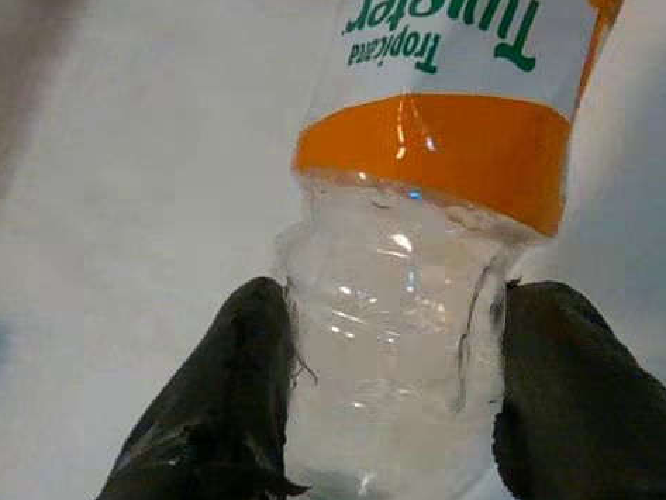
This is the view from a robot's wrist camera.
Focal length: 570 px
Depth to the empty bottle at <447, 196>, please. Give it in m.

approximately 0.08m

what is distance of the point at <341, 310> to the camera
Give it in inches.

approximately 4in

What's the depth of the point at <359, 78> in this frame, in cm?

approximately 9cm

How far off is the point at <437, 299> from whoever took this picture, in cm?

approximately 9cm

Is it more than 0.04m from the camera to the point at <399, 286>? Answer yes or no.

yes

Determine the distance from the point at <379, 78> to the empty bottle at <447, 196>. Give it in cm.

approximately 2cm

